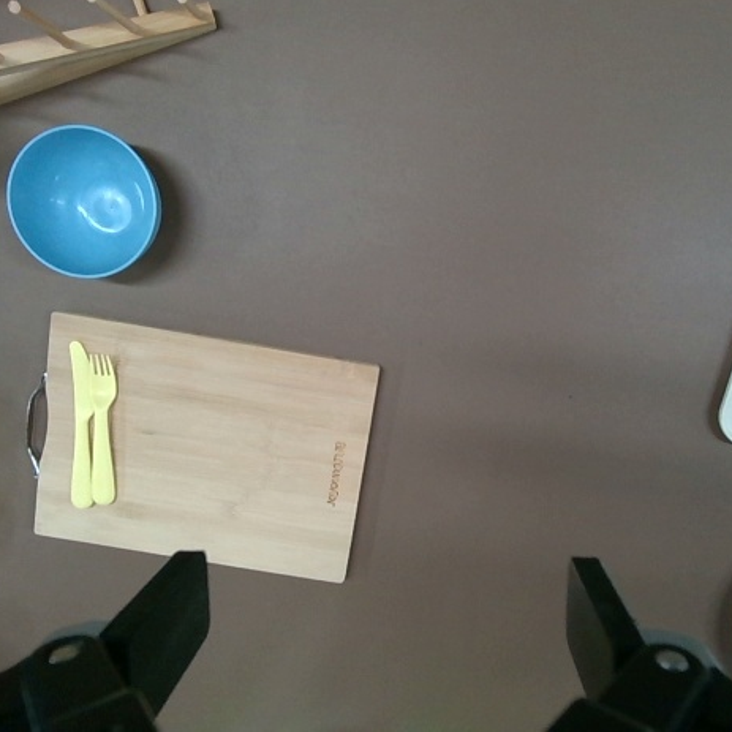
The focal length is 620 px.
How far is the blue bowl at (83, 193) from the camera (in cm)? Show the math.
Actual size ≈ 13.2 cm
Opposite edges: (31, 252), (133, 151)
Size in pixels = √((133 - 31)² + (252 - 151)²) = 144 px
Depth = focal length · actual size / size in pixels = 620 · 13.2 / 144 = 56.8 cm
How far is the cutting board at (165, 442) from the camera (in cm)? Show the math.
Actual size ≈ 32.4 cm
Opposite edges: (48, 423), (362, 474)
Size in pixels = √((362 - 48)² + (474 - 423)²) = 318 px
Depth = focal length · actual size / size in pixels = 620 · 32.4 / 318 = 63.2 cm
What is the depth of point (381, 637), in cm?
67.9
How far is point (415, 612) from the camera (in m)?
0.68
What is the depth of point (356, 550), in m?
0.66
